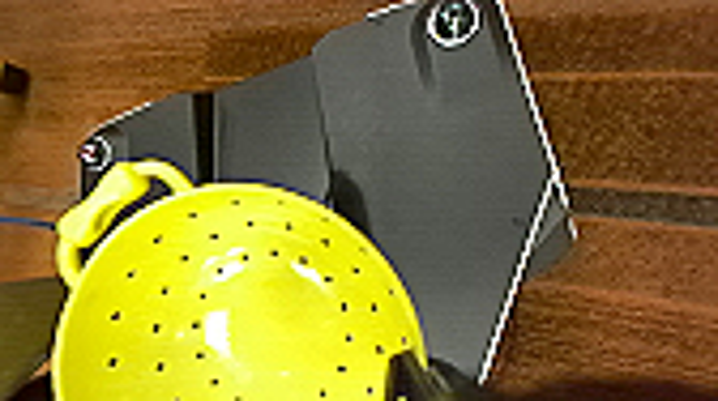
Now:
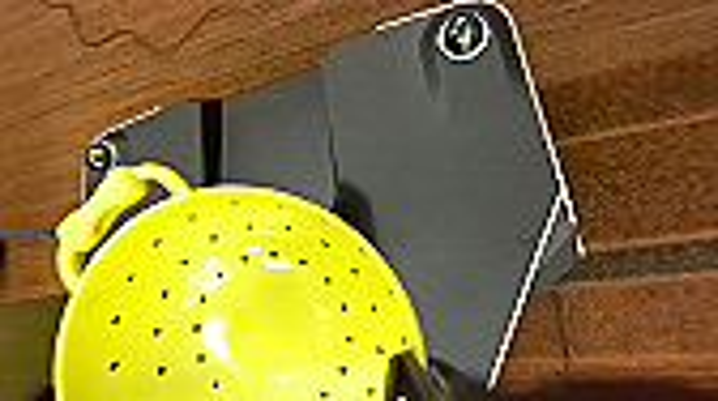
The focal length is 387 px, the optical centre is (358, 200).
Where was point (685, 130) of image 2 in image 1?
out of view
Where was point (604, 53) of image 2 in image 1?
out of view
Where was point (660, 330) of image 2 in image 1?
[649, 274]
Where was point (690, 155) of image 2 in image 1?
out of view
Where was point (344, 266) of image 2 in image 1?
moved
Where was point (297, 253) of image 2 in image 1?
moved
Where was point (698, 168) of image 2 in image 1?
out of view
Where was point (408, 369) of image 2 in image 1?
on the gripper
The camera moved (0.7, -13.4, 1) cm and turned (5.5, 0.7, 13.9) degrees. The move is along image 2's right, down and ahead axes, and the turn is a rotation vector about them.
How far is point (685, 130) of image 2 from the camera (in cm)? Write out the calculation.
Match in image 1: out of view, so can't triangulate
Depth ≈ 57.2 cm
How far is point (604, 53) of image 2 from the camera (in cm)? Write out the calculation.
Match in image 1: out of view, so can't triangulate
Depth ≈ 61.0 cm
